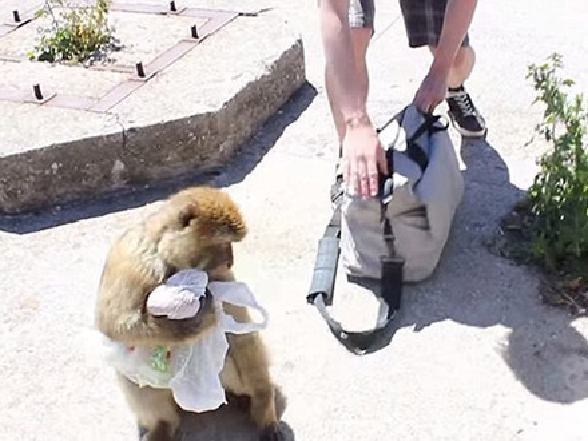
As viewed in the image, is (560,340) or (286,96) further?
(286,96)

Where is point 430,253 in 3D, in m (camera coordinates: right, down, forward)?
(0.50, 0.12, 3.16)

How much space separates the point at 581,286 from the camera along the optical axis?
10.1 feet

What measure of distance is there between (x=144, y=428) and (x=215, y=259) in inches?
27.1

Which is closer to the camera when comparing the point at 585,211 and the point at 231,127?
the point at 585,211

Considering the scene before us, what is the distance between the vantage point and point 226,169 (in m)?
4.06

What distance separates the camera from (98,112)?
3953 millimetres

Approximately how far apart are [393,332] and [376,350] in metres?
0.11

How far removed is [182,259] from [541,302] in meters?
1.43

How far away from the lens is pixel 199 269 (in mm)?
2285

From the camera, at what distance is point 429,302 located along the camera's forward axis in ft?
10.3

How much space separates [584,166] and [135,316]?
175 cm

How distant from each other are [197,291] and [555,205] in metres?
1.55

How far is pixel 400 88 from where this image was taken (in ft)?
15.1

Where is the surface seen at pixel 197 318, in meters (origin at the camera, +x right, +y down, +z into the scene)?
(-0.25, 0.25, 2.26)

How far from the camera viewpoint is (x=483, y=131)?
4077 mm

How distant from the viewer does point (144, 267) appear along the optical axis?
7.45 feet

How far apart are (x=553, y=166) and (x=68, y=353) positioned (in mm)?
1848

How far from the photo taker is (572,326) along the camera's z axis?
2.96 m

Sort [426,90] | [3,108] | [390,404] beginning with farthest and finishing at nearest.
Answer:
[3,108], [426,90], [390,404]

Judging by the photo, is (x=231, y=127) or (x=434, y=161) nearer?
(x=434, y=161)

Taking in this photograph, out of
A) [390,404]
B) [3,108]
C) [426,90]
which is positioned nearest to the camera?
[390,404]

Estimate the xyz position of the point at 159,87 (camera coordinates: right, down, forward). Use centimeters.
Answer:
(-63, -62, 415)
